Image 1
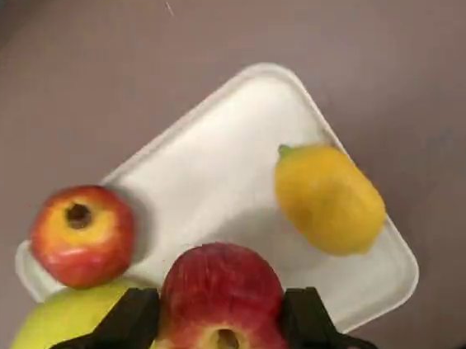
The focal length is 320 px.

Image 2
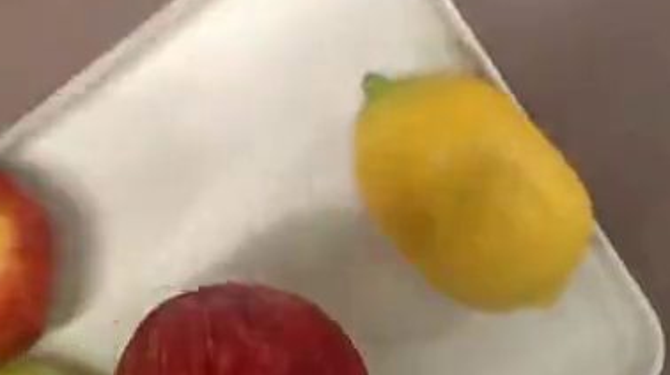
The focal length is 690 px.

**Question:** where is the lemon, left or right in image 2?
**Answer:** right

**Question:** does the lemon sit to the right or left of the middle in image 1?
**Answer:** right

